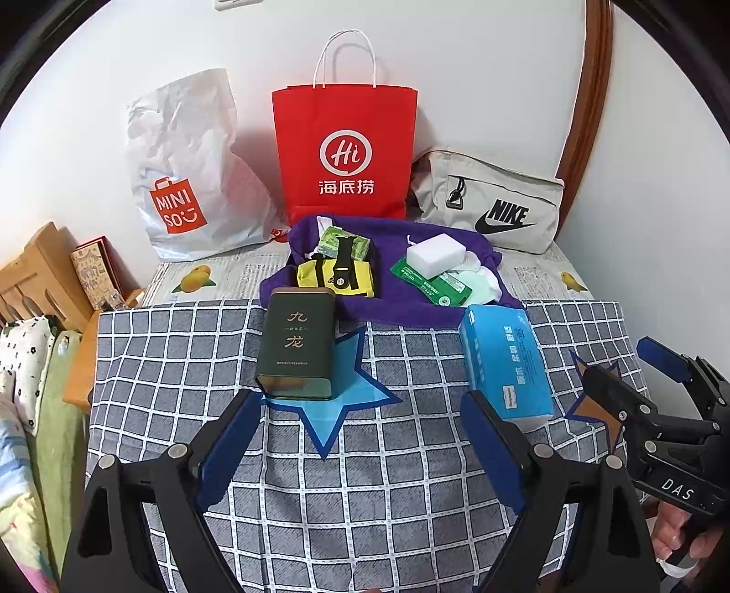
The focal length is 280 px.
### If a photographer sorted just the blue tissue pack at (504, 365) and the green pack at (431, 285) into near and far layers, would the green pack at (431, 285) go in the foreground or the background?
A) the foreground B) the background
B)

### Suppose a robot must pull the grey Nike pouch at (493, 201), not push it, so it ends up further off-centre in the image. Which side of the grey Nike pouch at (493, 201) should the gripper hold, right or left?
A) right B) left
A)

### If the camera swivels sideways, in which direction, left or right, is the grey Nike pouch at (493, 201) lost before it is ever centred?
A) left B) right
A)

